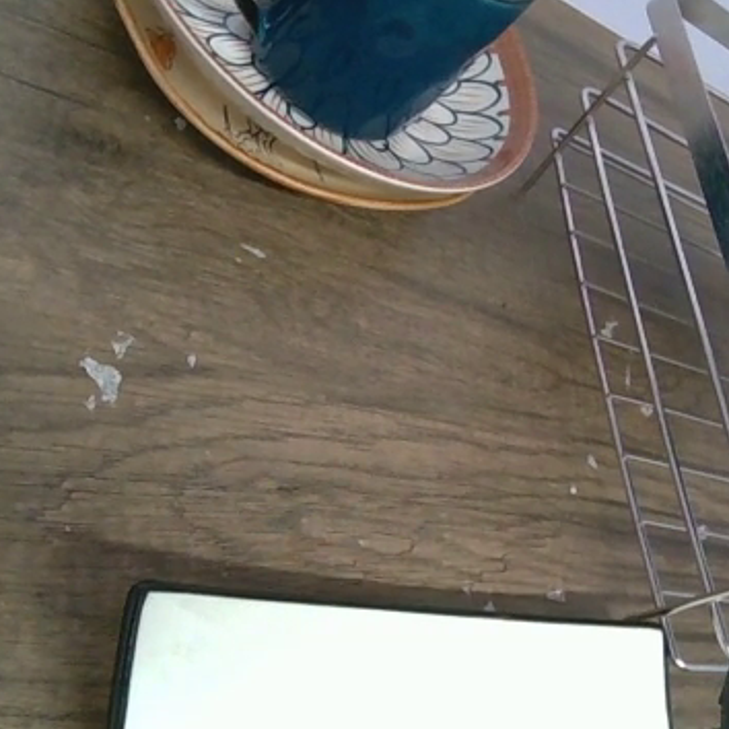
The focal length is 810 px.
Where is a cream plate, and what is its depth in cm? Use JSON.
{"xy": [468, 141], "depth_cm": 36.7}
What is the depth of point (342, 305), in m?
0.33
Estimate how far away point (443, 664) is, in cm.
27.1
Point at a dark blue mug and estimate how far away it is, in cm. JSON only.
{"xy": [377, 3], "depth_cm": 27.6}
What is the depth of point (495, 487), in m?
0.33
